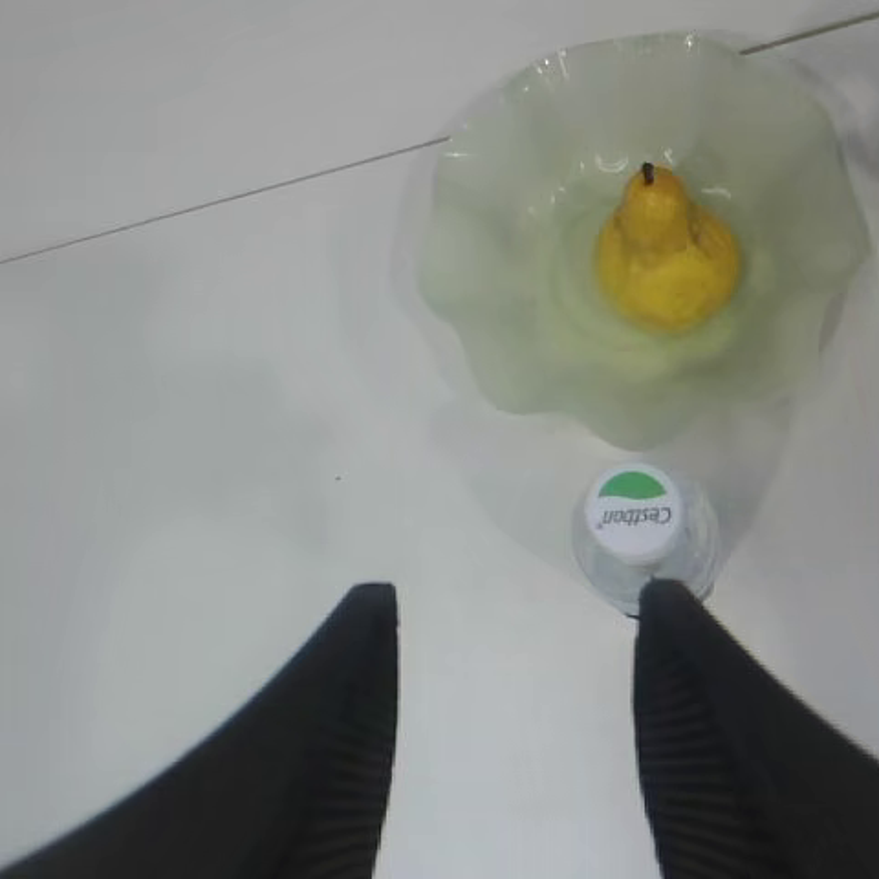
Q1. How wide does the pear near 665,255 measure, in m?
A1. 0.074

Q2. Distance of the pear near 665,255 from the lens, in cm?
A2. 42.5

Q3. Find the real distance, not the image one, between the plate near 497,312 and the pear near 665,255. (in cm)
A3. 9.7

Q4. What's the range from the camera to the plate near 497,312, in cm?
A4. 47.7

